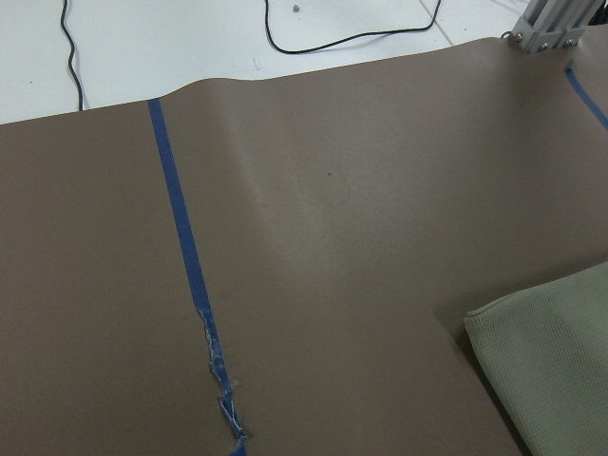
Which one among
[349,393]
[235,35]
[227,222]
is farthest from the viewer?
[235,35]

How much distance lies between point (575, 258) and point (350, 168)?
186 mm

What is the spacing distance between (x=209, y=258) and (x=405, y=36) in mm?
471

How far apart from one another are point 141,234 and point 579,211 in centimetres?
34.5

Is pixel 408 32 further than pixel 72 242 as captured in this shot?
Yes

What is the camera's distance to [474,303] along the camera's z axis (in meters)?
0.312

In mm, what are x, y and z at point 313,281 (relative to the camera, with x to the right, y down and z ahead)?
(6, 36, 311)

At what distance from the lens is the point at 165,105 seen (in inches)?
14.90

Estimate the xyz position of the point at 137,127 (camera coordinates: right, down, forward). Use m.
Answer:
(-0.138, -0.085, 0.365)

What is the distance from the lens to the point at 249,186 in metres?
0.346

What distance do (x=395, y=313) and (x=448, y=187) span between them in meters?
0.122

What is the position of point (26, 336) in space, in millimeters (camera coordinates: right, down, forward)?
(-175, 67, 277)

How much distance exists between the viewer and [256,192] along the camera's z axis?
34.4 cm

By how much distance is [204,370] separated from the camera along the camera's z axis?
0.905ft

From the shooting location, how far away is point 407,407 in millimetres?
274

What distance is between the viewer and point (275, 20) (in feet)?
1.996

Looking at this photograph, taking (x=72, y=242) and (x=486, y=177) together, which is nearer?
(x=72, y=242)

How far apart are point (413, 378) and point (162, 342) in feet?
0.531

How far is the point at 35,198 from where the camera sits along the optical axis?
1.066 feet

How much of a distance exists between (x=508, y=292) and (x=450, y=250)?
50 millimetres

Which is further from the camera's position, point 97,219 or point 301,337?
point 97,219

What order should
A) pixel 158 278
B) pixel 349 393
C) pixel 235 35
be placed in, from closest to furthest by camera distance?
1. pixel 349 393
2. pixel 158 278
3. pixel 235 35

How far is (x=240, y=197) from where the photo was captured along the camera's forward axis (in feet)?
1.116
